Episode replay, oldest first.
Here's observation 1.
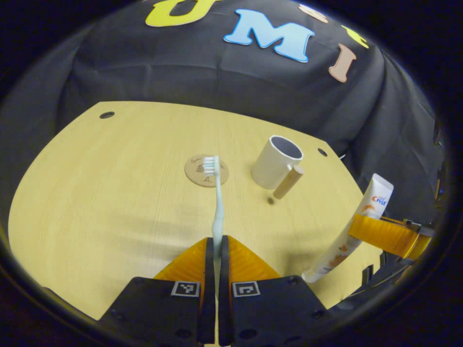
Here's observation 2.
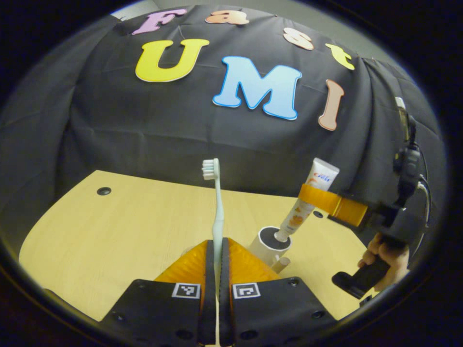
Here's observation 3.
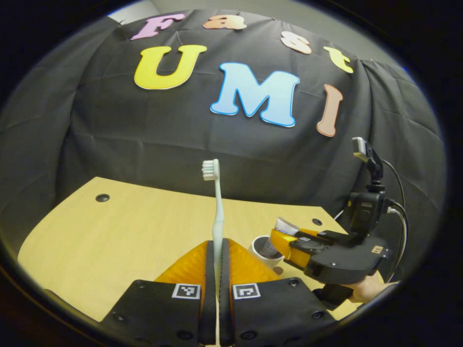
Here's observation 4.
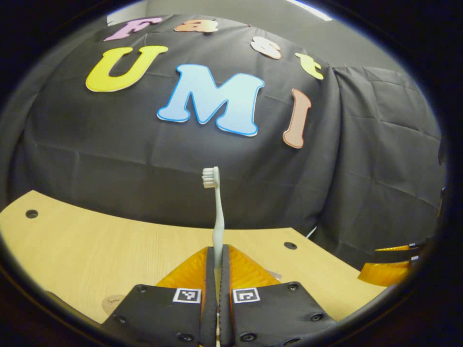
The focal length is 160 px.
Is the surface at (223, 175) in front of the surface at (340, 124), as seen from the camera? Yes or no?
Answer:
Yes
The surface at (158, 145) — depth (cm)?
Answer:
53.0
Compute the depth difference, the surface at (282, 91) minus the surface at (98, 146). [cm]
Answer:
24.1
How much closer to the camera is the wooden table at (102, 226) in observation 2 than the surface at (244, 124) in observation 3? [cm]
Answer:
39.7
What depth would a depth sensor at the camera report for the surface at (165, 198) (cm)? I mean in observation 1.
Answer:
24.1
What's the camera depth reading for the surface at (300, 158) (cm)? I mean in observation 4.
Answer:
75.7
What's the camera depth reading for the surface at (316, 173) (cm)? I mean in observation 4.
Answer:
80.0
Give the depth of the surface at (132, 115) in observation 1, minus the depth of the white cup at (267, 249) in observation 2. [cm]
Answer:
13.8
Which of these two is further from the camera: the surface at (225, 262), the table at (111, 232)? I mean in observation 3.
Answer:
table at (111, 232)
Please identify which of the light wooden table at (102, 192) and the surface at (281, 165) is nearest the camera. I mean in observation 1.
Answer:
light wooden table at (102, 192)
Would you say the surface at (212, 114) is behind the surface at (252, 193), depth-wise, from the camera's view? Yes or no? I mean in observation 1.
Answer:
Yes
